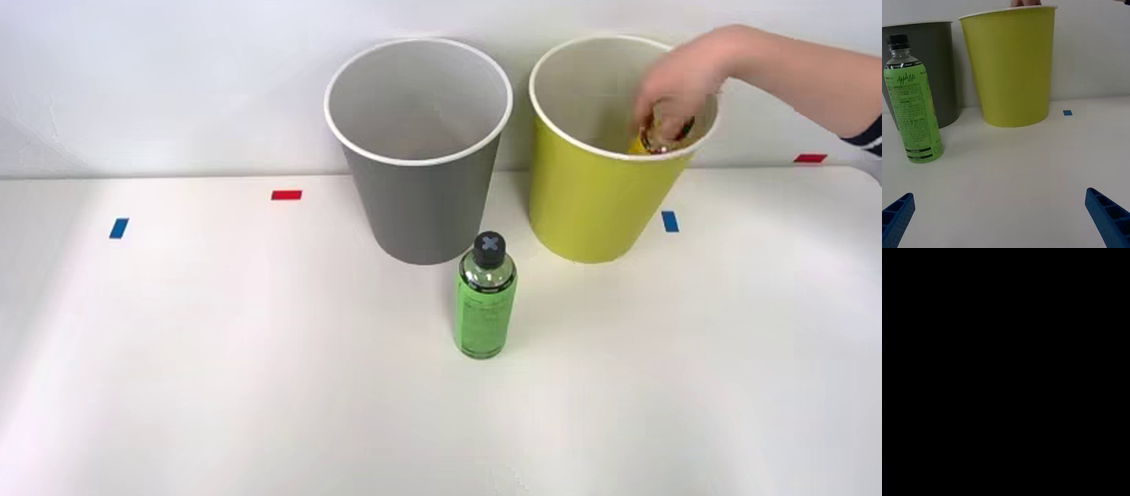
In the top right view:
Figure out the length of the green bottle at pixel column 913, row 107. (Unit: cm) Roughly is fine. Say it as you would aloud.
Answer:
twenty centimetres
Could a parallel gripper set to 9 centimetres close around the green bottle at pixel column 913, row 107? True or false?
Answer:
true
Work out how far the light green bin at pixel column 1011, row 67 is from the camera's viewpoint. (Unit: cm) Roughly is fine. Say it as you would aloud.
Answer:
forty-five centimetres
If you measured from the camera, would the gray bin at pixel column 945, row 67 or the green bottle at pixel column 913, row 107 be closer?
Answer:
the green bottle
